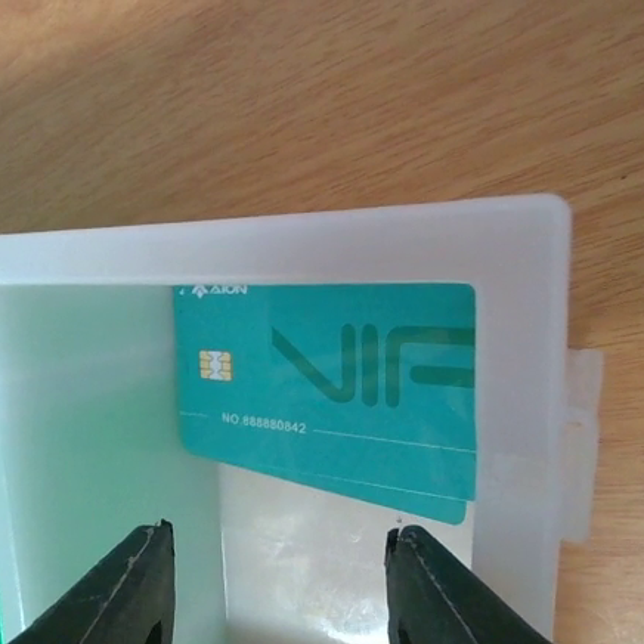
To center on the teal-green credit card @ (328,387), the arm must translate right.
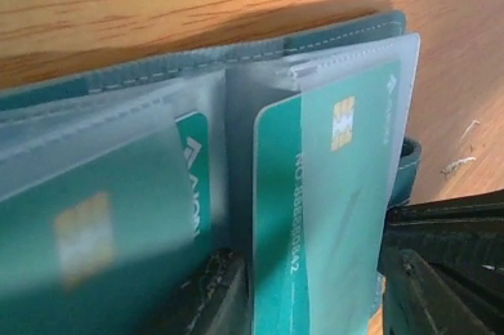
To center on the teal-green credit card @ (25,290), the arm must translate left.
